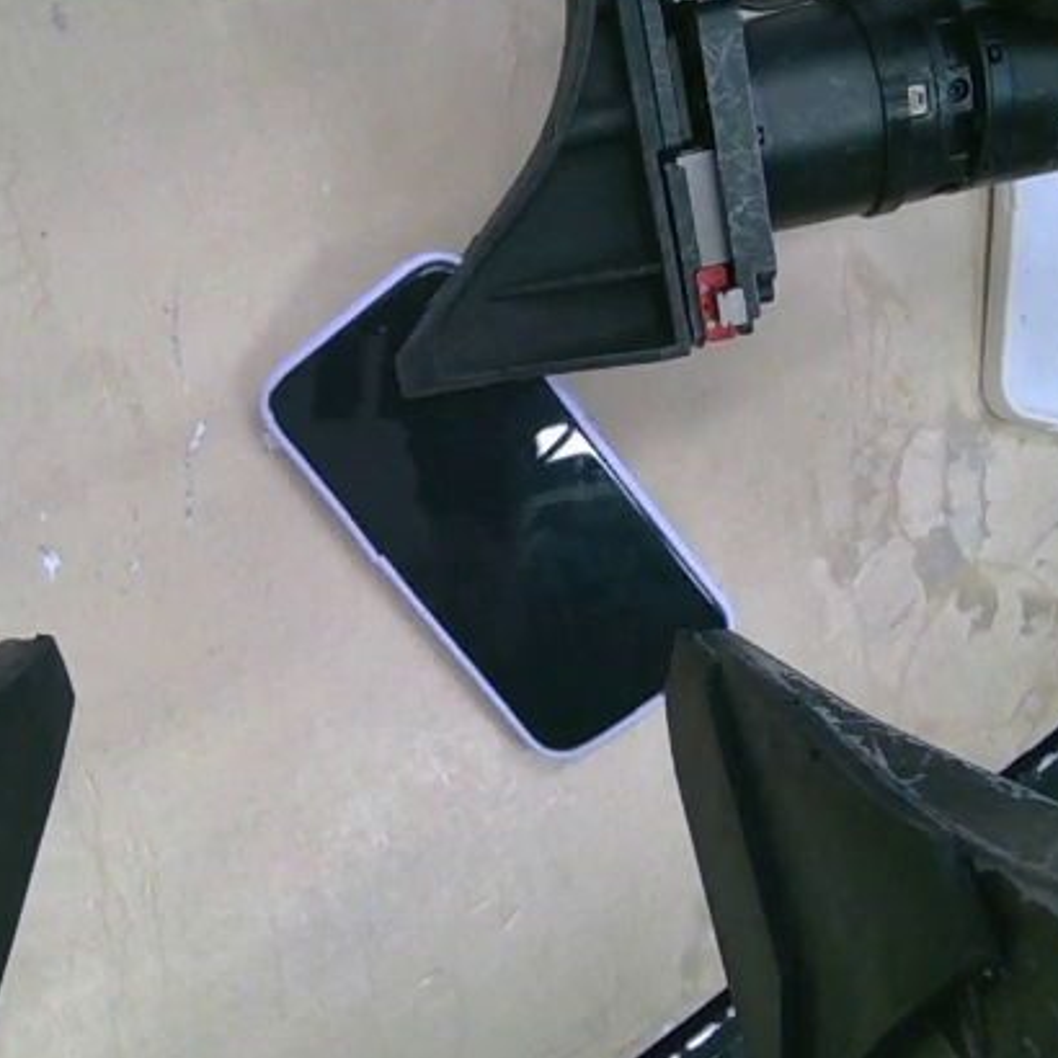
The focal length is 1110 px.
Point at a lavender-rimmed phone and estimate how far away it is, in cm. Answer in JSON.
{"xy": [491, 522], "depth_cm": 34.0}
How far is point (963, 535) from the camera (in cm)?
42.8
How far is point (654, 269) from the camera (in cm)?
28.4
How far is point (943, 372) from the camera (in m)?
0.431
